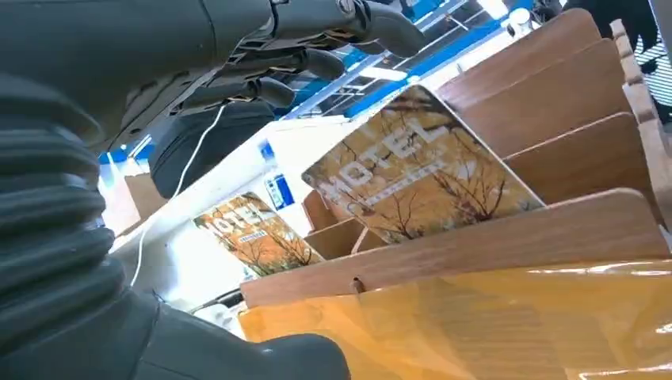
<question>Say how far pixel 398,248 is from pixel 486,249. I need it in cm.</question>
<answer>2.8 centimeters.</answer>
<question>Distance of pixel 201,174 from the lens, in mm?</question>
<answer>655 millimeters.</answer>
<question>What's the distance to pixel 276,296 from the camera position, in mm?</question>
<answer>164 millimeters.</answer>
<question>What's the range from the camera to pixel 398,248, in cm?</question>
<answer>10.9 centimeters.</answer>
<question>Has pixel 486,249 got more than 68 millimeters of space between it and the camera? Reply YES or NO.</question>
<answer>YES.</answer>
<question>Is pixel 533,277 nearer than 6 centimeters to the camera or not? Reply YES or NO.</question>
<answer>NO.</answer>
